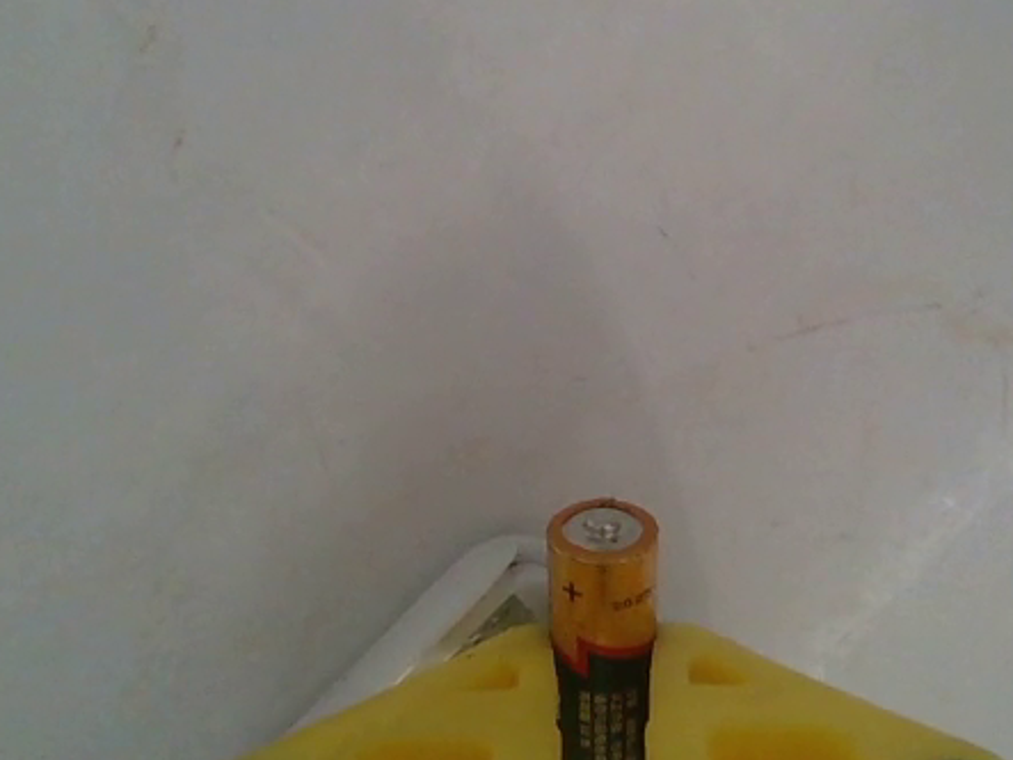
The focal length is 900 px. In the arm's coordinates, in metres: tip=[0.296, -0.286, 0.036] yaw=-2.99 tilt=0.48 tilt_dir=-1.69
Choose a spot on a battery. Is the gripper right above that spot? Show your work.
Battery: at (602, 539)
Where the gripper would land: (606, 677)
Offset right in the image ≈ -0.001 m
Offset up in the image ≈ 0.017 m
Image right, in the arm's axes = (cos(yaw), sin(yaw)) = (cos(-2.99), sin(-2.99)) = (-0.989, -0.151)
Image up, in the arm's axes = (-sin(yaw), cos(yaw)) = (0.151, -0.989)
Move = offset right · image right + offset up · image up = -0.001 · (-0.989, -0.151) + 0.017 · (0.151, -0.989) = (0.004, -0.017) m
Target = tip + move = (0.296, -0.286) + (0.004, -0.017) = (0.300, -0.303) m
Length of the move = √(0.004² + (-0.017)²) = 0.017 m
Lined up (within 0.02 m)? 0.017 < 0.02, so yes
